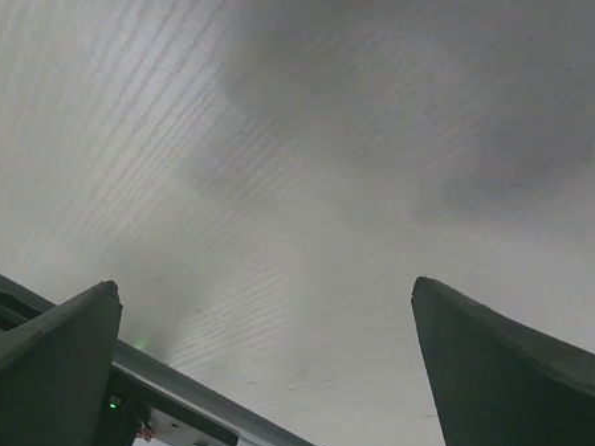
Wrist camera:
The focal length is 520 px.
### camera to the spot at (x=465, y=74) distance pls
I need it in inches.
about 4.9 inches

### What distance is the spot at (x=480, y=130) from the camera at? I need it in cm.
about 13.6 centimeters

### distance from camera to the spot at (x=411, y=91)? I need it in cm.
about 13.2 centimeters

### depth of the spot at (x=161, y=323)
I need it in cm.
about 27.0 centimeters

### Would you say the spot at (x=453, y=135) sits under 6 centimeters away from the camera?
no

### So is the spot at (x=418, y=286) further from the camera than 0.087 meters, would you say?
yes

